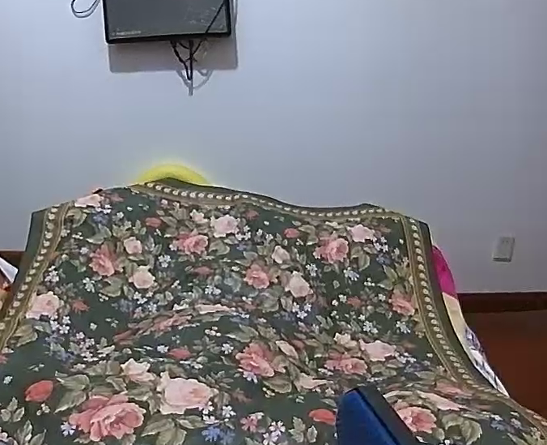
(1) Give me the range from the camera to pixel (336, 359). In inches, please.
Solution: Roughly 25.5 in.
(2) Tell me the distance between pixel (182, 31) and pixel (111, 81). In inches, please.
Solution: Roughly 11.5 in.
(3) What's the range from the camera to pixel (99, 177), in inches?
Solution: Roughly 61.8 in.
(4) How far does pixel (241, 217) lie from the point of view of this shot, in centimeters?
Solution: Roughly 90.3 cm.
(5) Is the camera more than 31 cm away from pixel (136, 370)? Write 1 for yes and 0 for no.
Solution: 1
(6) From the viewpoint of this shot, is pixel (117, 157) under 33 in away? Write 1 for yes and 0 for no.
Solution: 0
